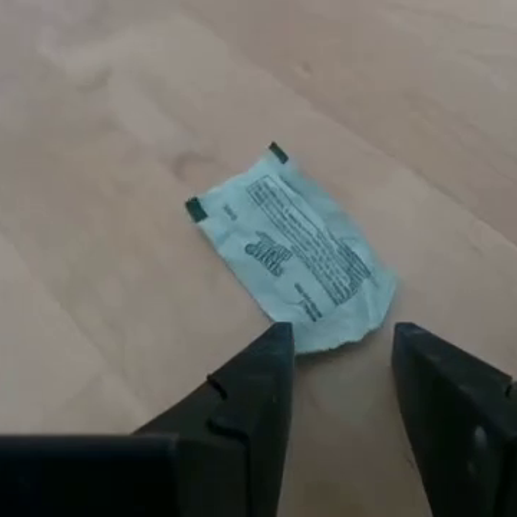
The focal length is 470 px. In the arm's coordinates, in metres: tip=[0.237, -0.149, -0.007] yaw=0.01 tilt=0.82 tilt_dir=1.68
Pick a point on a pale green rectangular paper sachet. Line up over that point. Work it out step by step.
Pale green rectangular paper sachet: pixel (295, 252)
Going straight down, the gripper lands at: (341, 344)
Offset right in the image ≈ -0.012 m
Offset up in the image ≈ 0.024 m
Image right, in the arm's axes = (cos(yaw), sin(yaw)) = (cos(0.01), sin(0.01)) = (1.000, 0.010)
Image up, in the arm's axes = (-sin(yaw), cos(yaw)) = (-0.010, 1.000)
Move = offset right × image right + offset up × image up = -0.012 × (1.000, 0.010) + 0.024 × (-0.010, 1.000) = (-0.012, 0.024) m
New position = tip + move = (0.237, -0.149) + (-0.012, 0.024) = (0.225, -0.125) m
Length of the move = √((-0.012)² + 0.024²) = 0.027 m
Already lined up (within 0.02 m)? 0.027 ≥ 0.02, so no
